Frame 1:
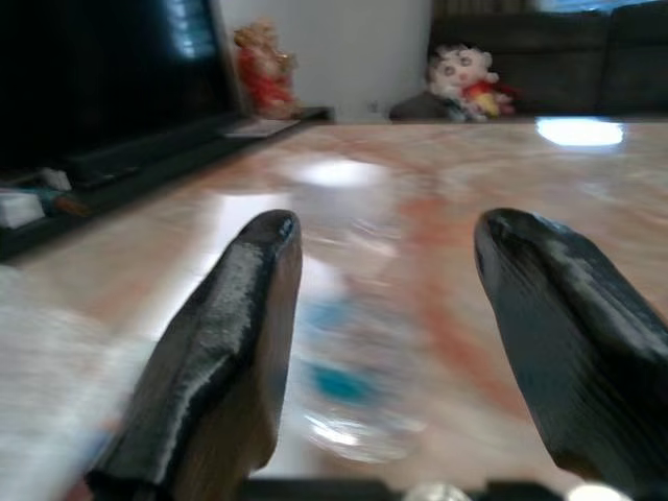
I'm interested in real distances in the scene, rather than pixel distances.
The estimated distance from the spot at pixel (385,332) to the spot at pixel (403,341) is 1.4 centimeters.
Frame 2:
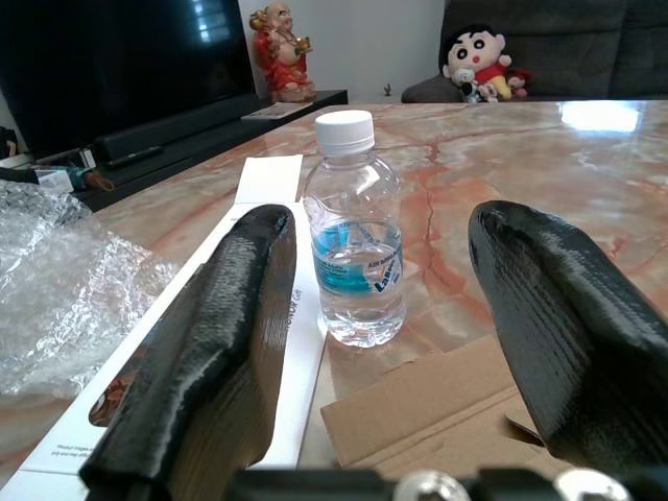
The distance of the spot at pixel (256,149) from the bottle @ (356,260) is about 53.6 centimeters.
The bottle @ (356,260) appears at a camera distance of 22.9 centimeters.
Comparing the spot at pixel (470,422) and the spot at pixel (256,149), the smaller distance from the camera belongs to the spot at pixel (470,422).
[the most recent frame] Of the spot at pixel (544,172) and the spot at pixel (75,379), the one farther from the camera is the spot at pixel (544,172).
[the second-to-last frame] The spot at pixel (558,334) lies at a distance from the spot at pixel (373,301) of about 25.4 centimeters.
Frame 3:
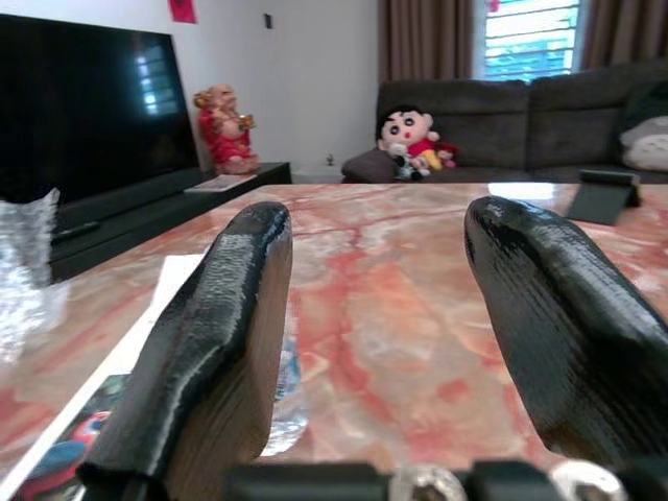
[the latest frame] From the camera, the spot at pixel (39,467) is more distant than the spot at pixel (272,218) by 15.3 centimeters.
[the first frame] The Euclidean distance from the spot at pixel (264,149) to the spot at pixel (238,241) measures 77.4 centimeters.
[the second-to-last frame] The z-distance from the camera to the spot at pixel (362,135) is 21.2 centimeters.
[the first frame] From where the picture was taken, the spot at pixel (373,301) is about 31.7 centimeters away.
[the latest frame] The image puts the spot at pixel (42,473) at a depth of 23.3 centimeters.
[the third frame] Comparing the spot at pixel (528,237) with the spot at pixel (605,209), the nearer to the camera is the spot at pixel (528,237).
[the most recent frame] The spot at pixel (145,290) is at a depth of 53.1 centimeters.
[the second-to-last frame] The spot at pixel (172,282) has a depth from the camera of 26.4 centimeters.
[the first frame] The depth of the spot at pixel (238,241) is 7.4 centimeters.
